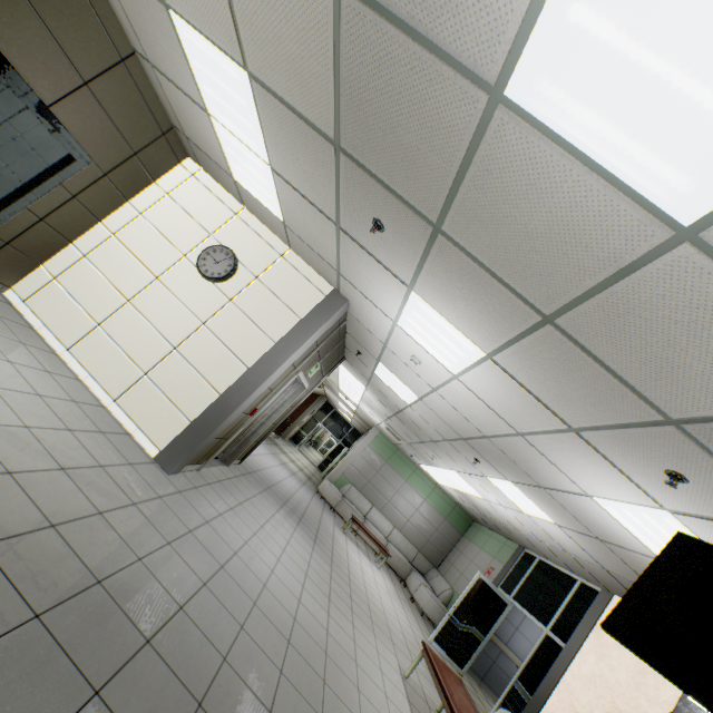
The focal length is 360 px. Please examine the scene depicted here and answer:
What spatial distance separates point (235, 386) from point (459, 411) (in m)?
3.19

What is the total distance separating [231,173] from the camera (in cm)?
485

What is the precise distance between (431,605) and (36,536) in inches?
421

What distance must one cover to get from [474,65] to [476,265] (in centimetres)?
122

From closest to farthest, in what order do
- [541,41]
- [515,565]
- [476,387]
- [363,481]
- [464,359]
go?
[541,41], [464,359], [476,387], [515,565], [363,481]

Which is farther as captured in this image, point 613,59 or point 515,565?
point 515,565

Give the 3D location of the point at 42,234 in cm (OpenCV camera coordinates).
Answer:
(-424, -165, 482)

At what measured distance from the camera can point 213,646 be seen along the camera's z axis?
2.71 m

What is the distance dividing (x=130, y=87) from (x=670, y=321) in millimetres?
5969

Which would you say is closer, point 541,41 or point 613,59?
point 613,59

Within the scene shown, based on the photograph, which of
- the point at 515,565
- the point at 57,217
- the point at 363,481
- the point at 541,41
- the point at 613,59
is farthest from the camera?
the point at 363,481

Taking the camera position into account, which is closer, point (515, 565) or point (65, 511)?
point (65, 511)

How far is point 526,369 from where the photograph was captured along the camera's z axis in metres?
3.09

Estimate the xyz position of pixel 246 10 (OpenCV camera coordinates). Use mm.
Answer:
(-724, -2282, 2352)

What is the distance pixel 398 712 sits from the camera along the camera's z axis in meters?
4.24

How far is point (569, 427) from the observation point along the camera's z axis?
3.30 m

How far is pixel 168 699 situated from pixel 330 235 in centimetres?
394

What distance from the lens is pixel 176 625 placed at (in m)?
2.58

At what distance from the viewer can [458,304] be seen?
3.12 meters

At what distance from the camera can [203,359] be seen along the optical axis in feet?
16.0

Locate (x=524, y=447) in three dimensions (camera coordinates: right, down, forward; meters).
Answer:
(2.09, 1.13, 4.43)

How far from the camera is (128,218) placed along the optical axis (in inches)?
211

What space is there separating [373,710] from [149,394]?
4497mm
